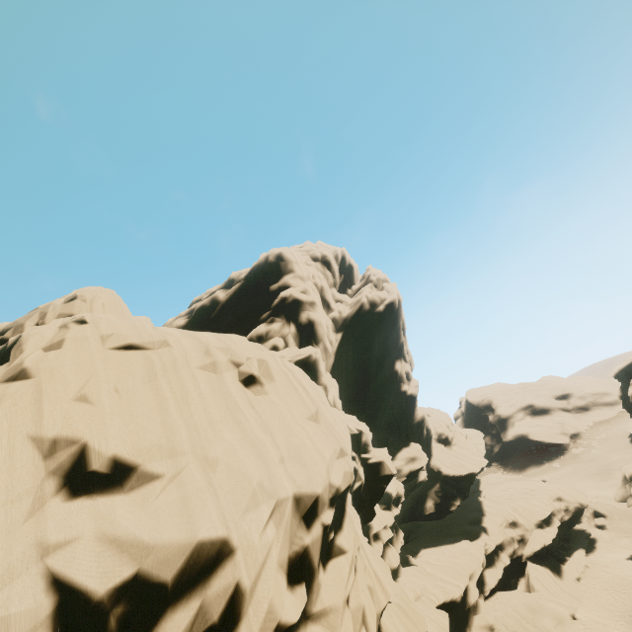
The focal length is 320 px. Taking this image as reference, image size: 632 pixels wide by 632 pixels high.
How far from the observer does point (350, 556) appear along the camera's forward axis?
31.2ft

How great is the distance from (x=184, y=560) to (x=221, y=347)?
7.44 meters

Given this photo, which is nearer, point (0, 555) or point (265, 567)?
point (0, 555)

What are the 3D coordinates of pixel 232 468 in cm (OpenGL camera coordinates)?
(-216, -395, -818)

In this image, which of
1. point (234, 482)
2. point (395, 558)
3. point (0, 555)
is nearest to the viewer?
point (0, 555)

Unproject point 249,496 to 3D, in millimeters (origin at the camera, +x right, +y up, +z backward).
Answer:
(-1623, -4389, -7695)

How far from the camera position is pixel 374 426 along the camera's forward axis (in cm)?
3800

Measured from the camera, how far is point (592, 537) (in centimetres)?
4138

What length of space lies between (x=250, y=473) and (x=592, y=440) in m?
93.3

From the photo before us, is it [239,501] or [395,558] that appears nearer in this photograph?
[239,501]

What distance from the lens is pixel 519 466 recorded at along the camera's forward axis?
78.4 m

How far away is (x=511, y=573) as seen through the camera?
35.8 m

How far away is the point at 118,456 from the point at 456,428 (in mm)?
52754

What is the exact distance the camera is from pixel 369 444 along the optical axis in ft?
71.4

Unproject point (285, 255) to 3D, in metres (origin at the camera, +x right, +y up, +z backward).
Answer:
(-3.17, 6.38, -33.22)

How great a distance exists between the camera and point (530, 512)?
131ft

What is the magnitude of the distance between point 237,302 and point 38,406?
74.9 ft

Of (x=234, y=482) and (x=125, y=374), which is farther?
(x=125, y=374)

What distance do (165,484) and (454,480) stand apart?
43.3m

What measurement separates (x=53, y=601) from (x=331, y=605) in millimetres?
6255

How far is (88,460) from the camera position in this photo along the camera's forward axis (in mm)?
7168

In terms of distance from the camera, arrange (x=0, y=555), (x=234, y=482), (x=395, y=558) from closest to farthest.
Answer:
(x=0, y=555), (x=234, y=482), (x=395, y=558)

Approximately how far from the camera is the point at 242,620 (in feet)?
20.4
